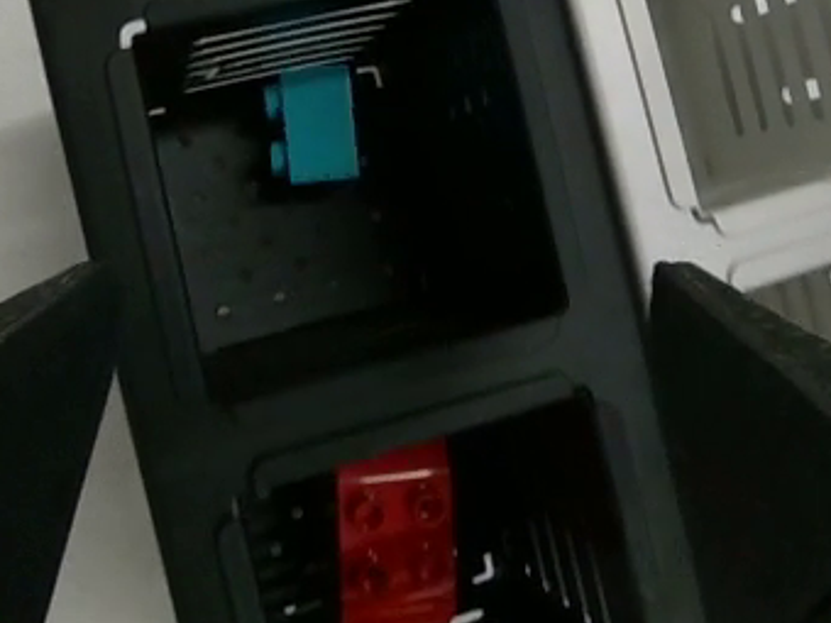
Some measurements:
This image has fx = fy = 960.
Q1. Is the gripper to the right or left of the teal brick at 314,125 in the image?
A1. right

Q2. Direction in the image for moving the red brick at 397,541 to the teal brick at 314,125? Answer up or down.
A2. up

